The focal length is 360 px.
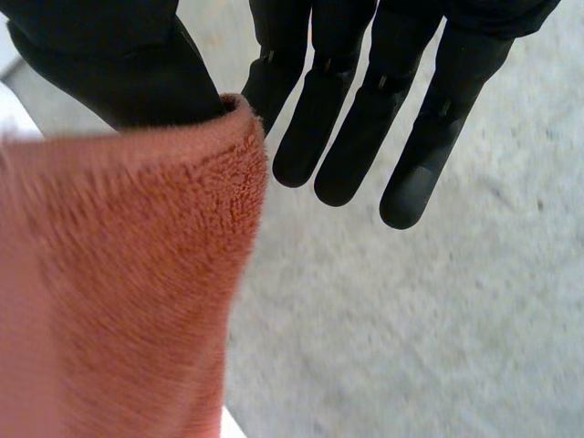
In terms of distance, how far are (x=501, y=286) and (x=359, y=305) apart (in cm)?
20.0

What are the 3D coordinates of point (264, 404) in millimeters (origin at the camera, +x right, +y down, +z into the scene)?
(-40, 309, 585)

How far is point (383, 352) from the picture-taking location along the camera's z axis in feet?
1.79

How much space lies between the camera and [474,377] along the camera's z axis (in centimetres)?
51.0

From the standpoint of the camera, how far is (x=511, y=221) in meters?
0.48

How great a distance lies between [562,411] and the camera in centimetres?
46.9

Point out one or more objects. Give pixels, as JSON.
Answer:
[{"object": "cloth", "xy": [119, 302]}]

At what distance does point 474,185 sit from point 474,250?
0.09m

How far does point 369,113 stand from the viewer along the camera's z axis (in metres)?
0.13

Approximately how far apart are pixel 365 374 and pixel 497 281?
0.776 ft

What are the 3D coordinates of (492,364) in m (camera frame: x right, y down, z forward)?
(0.286, 0.209, 0.500)

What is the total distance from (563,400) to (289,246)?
427 millimetres

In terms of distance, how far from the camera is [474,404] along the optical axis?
1.671 ft

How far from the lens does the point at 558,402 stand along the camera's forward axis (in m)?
0.47

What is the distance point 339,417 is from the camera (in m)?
0.55
